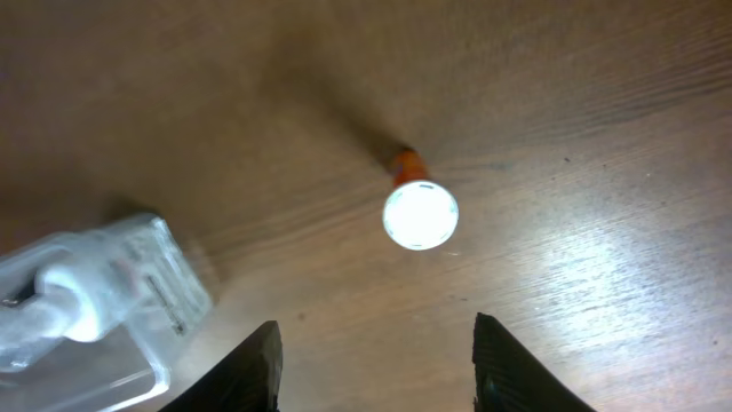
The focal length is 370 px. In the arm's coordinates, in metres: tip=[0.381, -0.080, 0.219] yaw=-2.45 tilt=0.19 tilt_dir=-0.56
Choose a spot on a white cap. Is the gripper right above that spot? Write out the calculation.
White cap: pixel (420, 207)
Spot straight below the gripper: (380, 180)
Error right in the picture ≈ 0.021 m
Error up in the picture ≈ 0.013 m, after correcting for the viewing angle (in raw pixels, the point is below the landing spot)
Picture right, in the arm's axes = (cos(yaw), sin(yaw)) = (cos(-2.45), sin(-2.45)) = (-0.770, -0.638)
Picture up, in the arm's axes = (-sin(yaw), cos(yaw)) = (0.638, -0.770)
Move = error right × picture right + error up × picture up = 0.021 × (-0.770, -0.638) + 0.013 × (0.638, -0.770) = (-0.008, -0.023) m
New position = tip + move = (0.381, -0.080) + (-0.008, -0.023) = (0.373, -0.103) m
Distance to move = √((-0.008)² + (-0.023)²) = 0.024 m
Lined up (within 0.02 m)? 0.024 ≥ 0.02, so no
